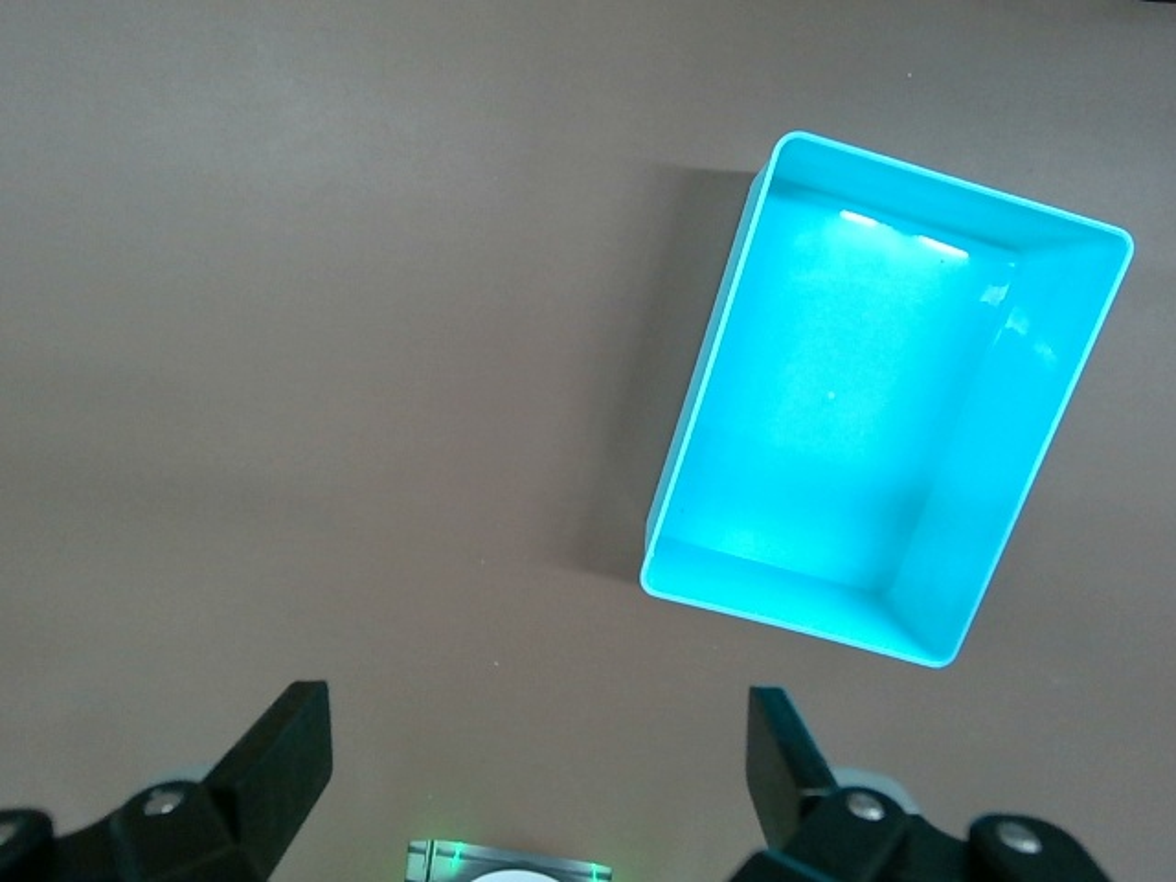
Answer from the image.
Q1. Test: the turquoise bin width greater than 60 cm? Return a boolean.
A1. False

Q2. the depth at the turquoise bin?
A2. 55.6 cm

